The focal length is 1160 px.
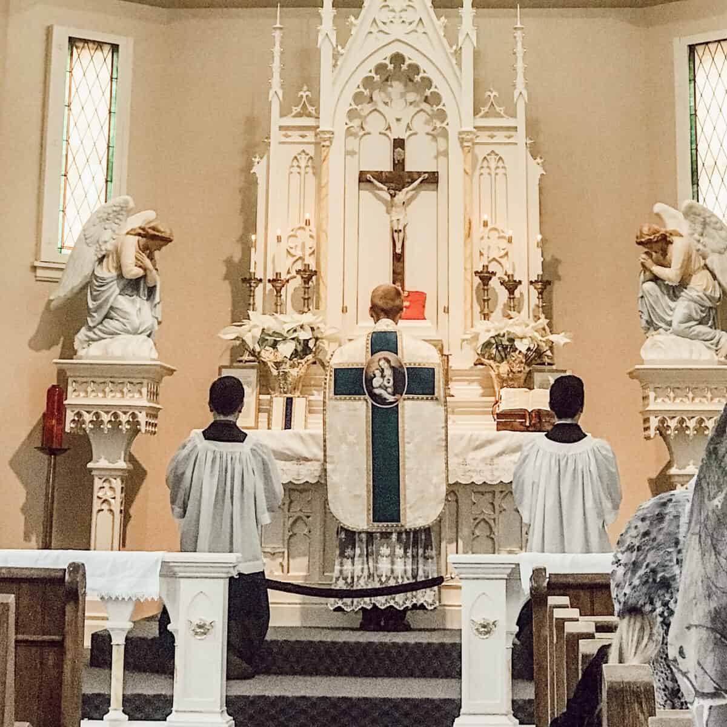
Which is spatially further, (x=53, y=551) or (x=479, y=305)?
(x=479, y=305)

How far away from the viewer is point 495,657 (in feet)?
16.1

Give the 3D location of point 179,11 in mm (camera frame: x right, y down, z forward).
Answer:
(-1747, -3331, 10945)

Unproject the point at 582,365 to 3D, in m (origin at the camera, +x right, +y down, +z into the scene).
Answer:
(1.95, 0.01, 10.29)

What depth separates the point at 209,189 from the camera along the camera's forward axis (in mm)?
10609

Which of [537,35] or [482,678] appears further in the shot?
[537,35]

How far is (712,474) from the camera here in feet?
3.85

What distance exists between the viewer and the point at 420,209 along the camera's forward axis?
9938mm

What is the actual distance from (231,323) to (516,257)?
8.61ft

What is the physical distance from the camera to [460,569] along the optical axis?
4914 mm

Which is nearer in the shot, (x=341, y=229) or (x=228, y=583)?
(x=228, y=583)

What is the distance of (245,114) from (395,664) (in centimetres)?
601

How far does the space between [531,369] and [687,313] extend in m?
1.26

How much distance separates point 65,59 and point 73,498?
385 centimetres

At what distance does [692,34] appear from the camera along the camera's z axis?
1049 centimetres

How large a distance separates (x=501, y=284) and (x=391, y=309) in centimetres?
253

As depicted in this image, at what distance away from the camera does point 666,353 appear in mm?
8750

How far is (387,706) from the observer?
5.66 meters

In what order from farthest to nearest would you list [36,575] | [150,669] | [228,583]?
[150,669], [228,583], [36,575]

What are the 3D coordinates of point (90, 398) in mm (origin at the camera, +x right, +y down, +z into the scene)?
(-2059, 267, 8719)

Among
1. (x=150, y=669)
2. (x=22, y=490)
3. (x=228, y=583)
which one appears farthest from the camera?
(x=22, y=490)

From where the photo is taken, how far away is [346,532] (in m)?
7.09

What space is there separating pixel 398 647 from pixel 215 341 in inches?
180
